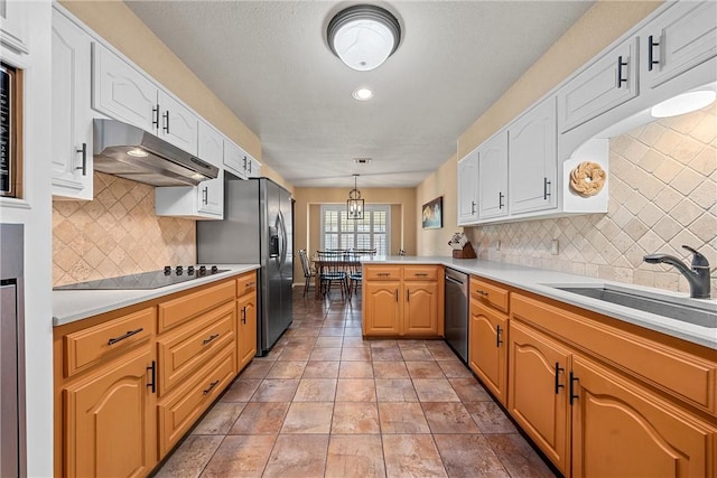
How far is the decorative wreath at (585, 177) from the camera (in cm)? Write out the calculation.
Endpoints: (569, 179), (606, 179)
Physical span ~ 21.7 cm
Span in pixels = 606 - 569 = 37 px
Focal length ~ 310 px
Distance from the camera = focal length * physical span / span in pixels = 310 * 21.7 / 37 = 181.8 cm
